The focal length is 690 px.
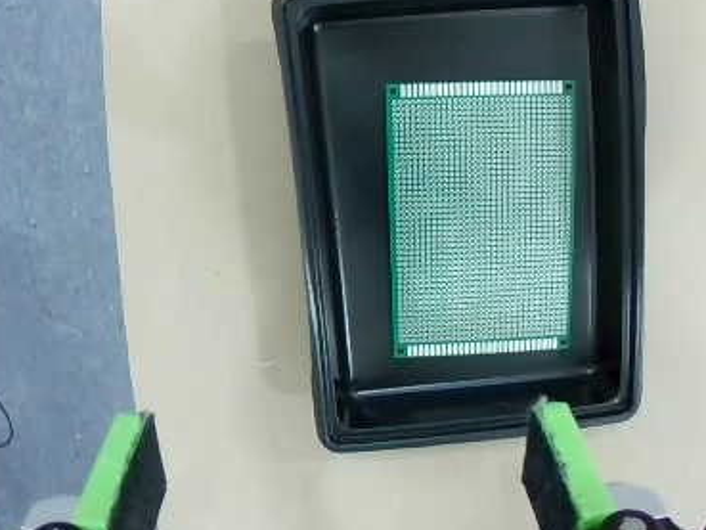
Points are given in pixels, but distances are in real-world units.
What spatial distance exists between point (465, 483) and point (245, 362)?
0.123 metres

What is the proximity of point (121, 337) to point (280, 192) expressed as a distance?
1055 mm

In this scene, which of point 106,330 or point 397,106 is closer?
point 397,106

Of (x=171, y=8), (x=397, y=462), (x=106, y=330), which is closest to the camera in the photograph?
(x=171, y=8)

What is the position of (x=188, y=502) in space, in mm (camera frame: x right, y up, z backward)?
(-83, -122, -333)

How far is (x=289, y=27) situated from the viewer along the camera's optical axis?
23.5cm

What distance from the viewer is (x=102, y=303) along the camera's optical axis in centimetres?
122.6

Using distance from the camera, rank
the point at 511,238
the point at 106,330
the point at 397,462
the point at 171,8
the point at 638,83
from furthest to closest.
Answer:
the point at 106,330 → the point at 397,462 → the point at 511,238 → the point at 171,8 → the point at 638,83

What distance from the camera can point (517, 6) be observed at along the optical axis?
0.254m

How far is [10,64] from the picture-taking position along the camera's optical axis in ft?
3.608

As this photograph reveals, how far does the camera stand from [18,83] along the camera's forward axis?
1.109 metres

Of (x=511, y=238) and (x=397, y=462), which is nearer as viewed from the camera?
(x=511, y=238)

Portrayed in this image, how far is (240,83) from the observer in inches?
10.74

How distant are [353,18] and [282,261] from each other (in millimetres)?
106

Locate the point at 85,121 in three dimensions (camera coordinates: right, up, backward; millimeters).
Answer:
(-470, 246, -1128)

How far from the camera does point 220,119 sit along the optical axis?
0.909 feet

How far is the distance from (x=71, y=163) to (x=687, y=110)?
1098 millimetres

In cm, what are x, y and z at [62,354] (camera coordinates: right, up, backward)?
(-56.6, -18.3, -126.2)

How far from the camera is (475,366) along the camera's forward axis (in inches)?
11.99

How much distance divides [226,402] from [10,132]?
1.042 metres

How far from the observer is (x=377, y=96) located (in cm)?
27.1

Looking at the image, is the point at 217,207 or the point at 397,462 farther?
the point at 397,462

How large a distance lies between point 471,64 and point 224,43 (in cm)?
10.1
